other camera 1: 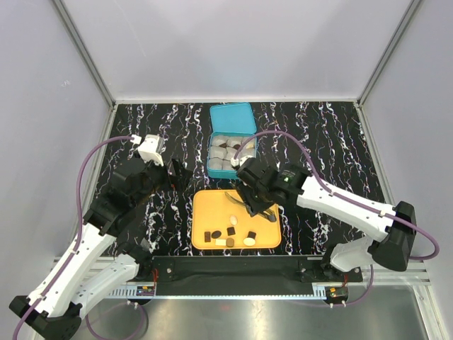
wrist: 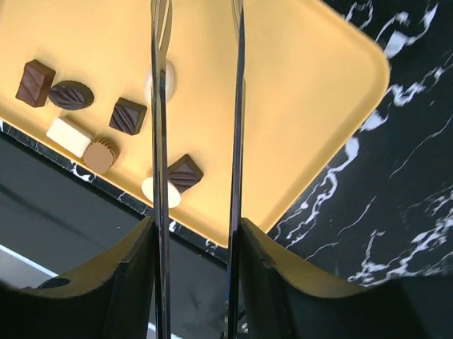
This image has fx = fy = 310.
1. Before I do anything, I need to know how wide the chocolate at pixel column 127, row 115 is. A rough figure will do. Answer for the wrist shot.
About 26 mm, judging by the image.
